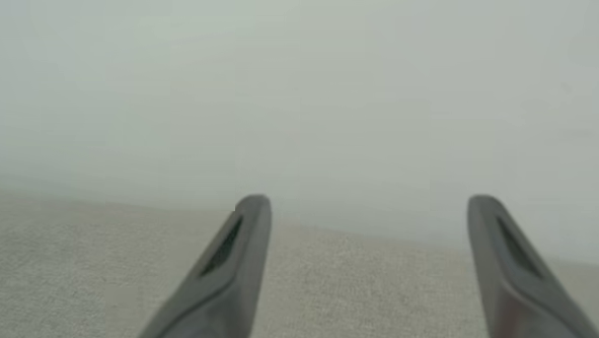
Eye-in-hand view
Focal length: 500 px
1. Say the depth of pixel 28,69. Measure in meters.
Approximately 0.741 m.
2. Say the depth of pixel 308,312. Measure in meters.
Approximately 0.377 m.
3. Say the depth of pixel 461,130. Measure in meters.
Approximately 0.579 m.
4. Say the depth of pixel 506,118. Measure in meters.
Approximately 0.557 m.
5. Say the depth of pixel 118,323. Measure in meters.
Approximately 0.374 m.
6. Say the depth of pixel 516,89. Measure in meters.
Approximately 0.541 m.
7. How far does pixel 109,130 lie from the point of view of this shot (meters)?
Approximately 0.736 m.
